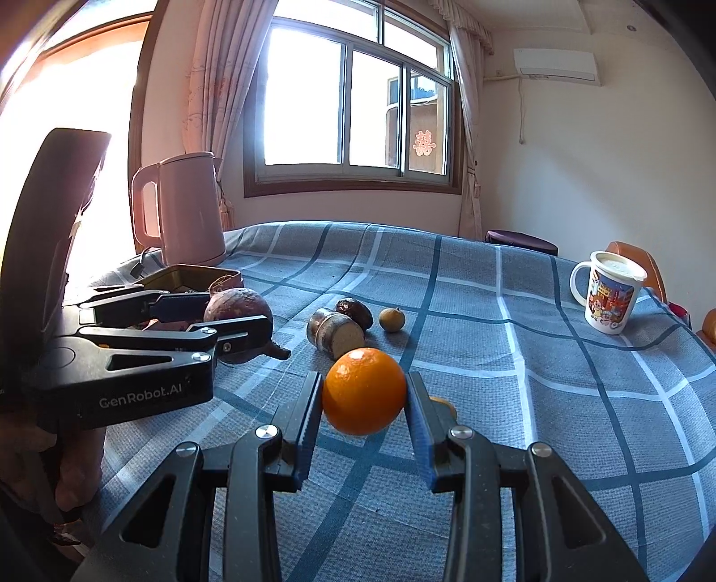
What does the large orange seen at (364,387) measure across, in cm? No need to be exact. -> roughly 4 centimeters
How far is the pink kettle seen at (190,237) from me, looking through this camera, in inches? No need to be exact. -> roughly 17 inches
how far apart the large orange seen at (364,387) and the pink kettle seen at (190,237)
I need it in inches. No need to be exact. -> roughly 19 inches
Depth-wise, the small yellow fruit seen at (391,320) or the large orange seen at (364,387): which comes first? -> the large orange
